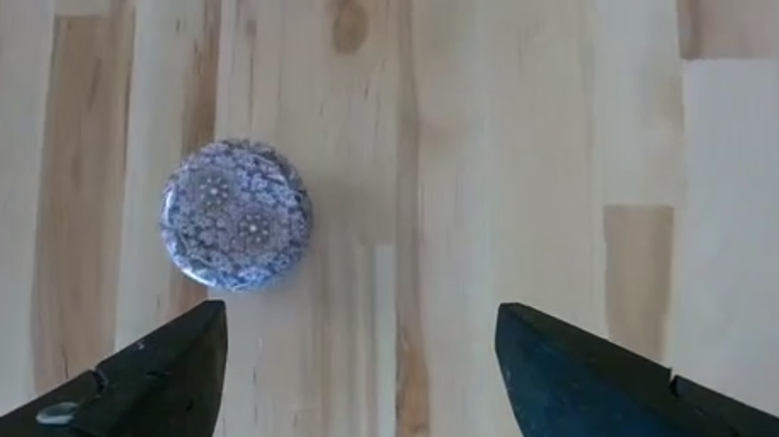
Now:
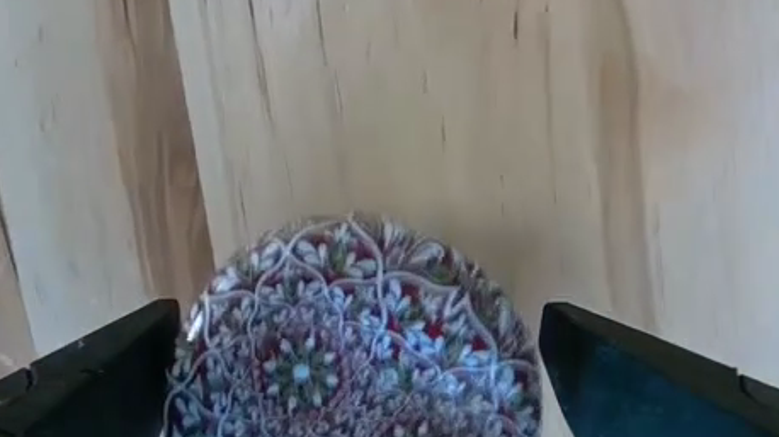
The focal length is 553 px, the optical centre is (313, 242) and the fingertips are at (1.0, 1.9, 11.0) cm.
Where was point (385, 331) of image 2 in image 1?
[246, 176]
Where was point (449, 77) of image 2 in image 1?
[333, 109]
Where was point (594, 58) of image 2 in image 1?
[400, 112]
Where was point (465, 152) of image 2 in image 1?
[335, 140]
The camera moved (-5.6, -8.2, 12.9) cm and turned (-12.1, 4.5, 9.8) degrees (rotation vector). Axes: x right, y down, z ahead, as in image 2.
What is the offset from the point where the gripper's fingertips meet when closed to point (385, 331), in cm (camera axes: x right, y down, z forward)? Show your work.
Match in image 1: (246, 176)
Lens distortion: small
Corrected for the turn = (246, 176) rotated by (12.1, -4.5, -9.8) degrees = (176, 69)
Shift in y = 69 − 331 = -262 px
Pixels from centre = 69 − 242 = -173 px
Depth = (focal length × move down − pixels from centre × move ahead) / shift = (553 × (-8.2) − (-173) × 12.9) / (-262) = (-4534.6 − (-2231.7)) / (-262) = -2302.9 / (-262) = 8.8 cm
Right of the camera = (x − centre x) × depth / focal length = (385 − 313) × 8.8 / 553 = 1.1 cm
Down from the camera = (y − centre y) × depth / focal length = (331 − 242) × 8.8 / 553 = 1.4 cm
From the fingertips = (right, down, depth) − fingertips = (1.1, 1.4, 8.8) − (1.0, 1.9, 11.0) = (0.1, -0.5, -2.2) cm
Between the fingers? maybe
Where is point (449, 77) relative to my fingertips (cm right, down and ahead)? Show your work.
Match in image 1: (333, 109)
Lens distortion: small
Corrected for the turn = (333, 109) rotated by (12.1, -4.5, -9.8) degrees = (254, -21)
Shift in x = 254 − 449 = -195 px
Pixels from centre = 254 − 313 = -59 px
Depth = (focal length × move right − pixels from centre × move ahead) / shift = (553 × (-5.6) − (-59) × 12.9) / (-195) = (-3096.8 − (-761.1)) / (-195) = -2335.7 / (-195) = 12.0 cm
Right of the camera = (x − centre x) × depth / focal length = (449 − 313) × 12.0 / 553 = 3.0 cm
Down from the camera = (y − centre y) × depth / focal length = (77 − 242) × 12.0 / 553 = -3.6 cm
From the fingertips = (right, down, depth) − fingertips = (3.0, -3.6, 12.0) − (1.0, 1.9, 11.0) = (2.0, -5.5, 1.0) cm
Between the fingers? no
